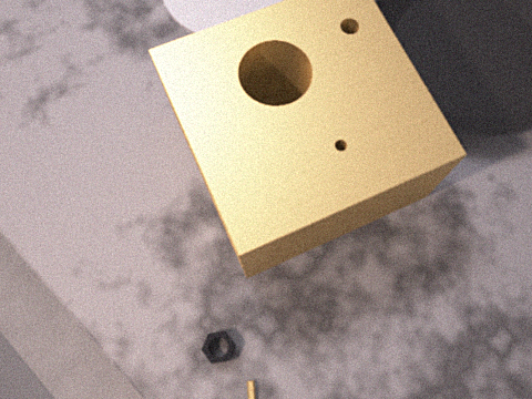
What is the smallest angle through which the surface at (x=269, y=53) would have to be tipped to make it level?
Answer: About 90°.
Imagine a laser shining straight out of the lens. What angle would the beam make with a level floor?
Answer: About 73°.
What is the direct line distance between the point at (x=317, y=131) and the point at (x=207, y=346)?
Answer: About 13.0 cm.
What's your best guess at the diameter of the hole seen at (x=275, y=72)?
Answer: About 3.8 cm.
